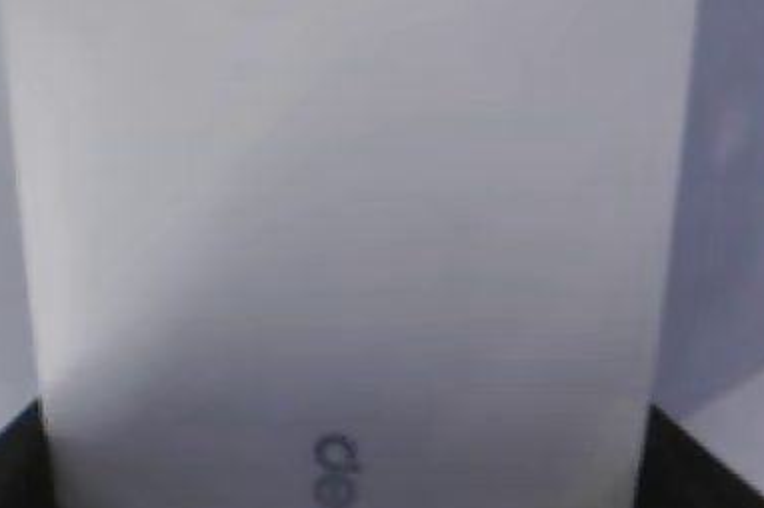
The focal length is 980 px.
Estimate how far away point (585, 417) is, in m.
0.10
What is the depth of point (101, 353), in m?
0.10
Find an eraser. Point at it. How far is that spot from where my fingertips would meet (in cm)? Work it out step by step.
Where the fingertips would meet: pixel (337, 451), depth: about 12.1 cm
Eraser: pixel (343, 163), depth: about 9.5 cm
Ahead = object depth - fingertip depth = 9.5 - 12.1 = -2.6 cm
Right of the fingertips: about 0.1 cm
Down from the fingertips: about -3.3 cm
Straight-line distance = sqrt(ahead^2 + right^2 + down^2) = sqrt((-2.6)^2 + 0.1^2 + (-3.3)^2) = 4.2 cm
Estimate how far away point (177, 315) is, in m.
0.10
